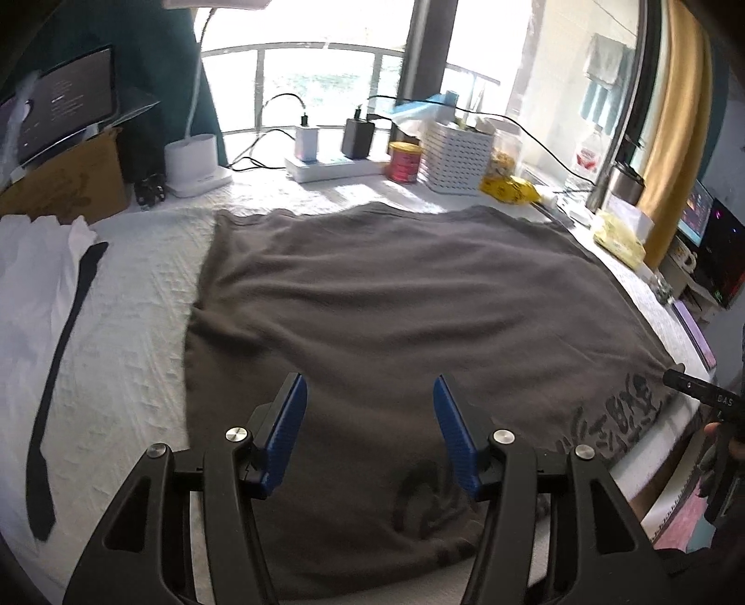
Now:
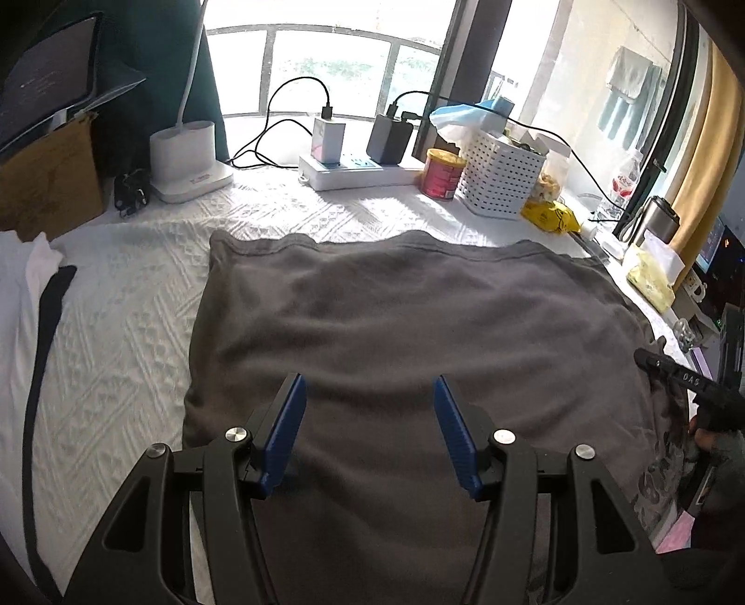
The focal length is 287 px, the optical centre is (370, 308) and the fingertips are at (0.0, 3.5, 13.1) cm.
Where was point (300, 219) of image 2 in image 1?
[284, 202]
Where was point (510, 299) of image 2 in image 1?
[452, 248]
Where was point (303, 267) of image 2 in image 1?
[283, 227]
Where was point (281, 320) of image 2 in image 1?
[264, 258]
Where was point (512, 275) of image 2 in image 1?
[458, 230]
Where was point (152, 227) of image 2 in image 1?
[169, 212]
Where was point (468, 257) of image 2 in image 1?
[418, 218]
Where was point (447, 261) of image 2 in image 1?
[398, 220]
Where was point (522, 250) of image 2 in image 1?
[472, 213]
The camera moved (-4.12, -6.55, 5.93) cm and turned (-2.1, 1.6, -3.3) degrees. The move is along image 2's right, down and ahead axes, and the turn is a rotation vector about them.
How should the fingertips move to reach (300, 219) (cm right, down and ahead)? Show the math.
Match in image 1: (284, 202)
Lens distortion: too large to triangulate
Estimated depth ~ 27.0 cm
Right of the camera ~ -7.0 cm
Down from the camera ~ -8.8 cm
From the fingertips = (right, down, depth) - fingertips = (-7.0, -8.8, 27.0) - (0.0, 3.5, 13.1) = (-7.0, -12.3, 13.9) cm
Between the fingers? no
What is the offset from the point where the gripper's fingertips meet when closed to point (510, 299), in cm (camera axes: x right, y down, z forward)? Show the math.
Match in image 1: (452, 248)
Lens distortion: too large to triangulate
Estimated depth ~ 23.2 cm
Right of the camera ~ 12.3 cm
Down from the camera ~ -0.7 cm
From the fingertips = (right, down, depth) - fingertips = (12.3, -0.7, 23.2) - (0.0, 3.5, 13.1) = (12.3, -4.2, 10.1) cm
Between the fingers? no
